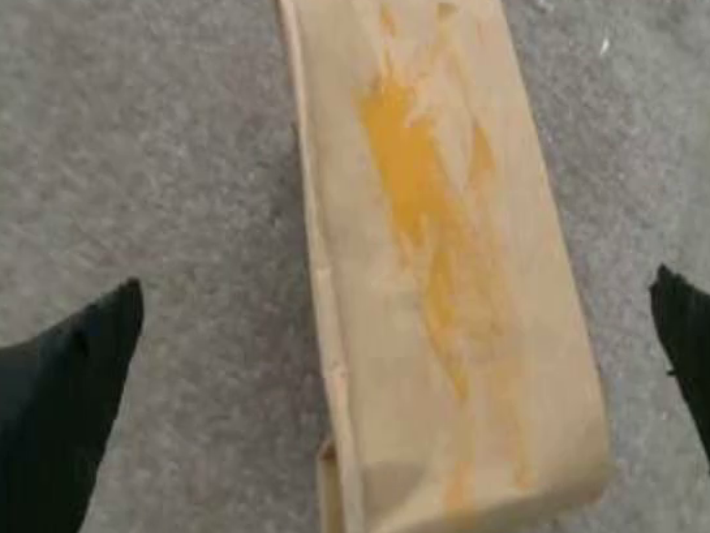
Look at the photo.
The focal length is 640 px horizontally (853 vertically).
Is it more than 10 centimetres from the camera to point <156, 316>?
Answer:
yes
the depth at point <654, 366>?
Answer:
29.9 centimetres
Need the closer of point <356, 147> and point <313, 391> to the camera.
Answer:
point <356, 147>
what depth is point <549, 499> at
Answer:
18.0 centimetres
